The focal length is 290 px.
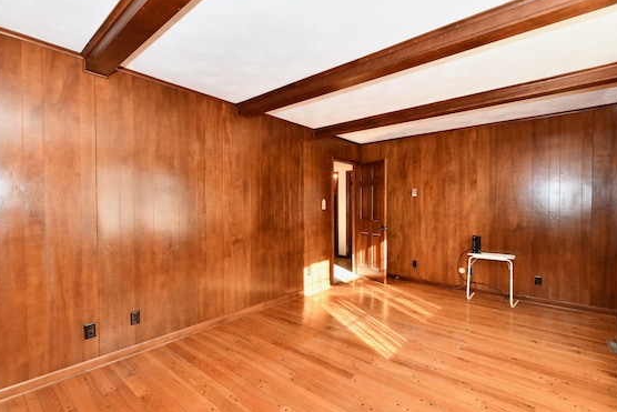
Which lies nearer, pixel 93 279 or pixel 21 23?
pixel 21 23

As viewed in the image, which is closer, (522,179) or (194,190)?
(194,190)

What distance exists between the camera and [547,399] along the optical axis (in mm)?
2040

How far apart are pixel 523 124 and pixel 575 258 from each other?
2016mm

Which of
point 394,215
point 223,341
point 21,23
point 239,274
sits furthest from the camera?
point 394,215

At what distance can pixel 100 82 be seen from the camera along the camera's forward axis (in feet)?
8.80

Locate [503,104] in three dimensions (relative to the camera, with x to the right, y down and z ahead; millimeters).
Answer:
(2342, -1209, 3379)

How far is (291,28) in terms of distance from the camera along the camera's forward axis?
2.10 metres

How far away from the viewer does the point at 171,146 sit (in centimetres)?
316

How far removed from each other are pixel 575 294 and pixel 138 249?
546cm

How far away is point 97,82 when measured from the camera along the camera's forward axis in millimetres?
2668

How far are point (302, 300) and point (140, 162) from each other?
2.86m

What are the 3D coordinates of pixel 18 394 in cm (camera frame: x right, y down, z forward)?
(-218, 142, 229)

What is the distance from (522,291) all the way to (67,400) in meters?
5.37

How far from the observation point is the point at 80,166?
2.59 meters

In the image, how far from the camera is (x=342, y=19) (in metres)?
1.97

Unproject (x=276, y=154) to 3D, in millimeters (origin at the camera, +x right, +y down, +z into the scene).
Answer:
(-452, -750, 4308)

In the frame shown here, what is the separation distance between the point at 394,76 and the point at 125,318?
349 cm

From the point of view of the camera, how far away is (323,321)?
11.8 feet

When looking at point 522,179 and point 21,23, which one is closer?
point 21,23

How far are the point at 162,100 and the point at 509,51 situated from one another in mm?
3265

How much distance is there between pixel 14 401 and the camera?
2226 mm

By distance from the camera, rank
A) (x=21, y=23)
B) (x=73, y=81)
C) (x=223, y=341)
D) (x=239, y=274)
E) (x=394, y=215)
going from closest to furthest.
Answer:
(x=21, y=23), (x=73, y=81), (x=223, y=341), (x=239, y=274), (x=394, y=215)
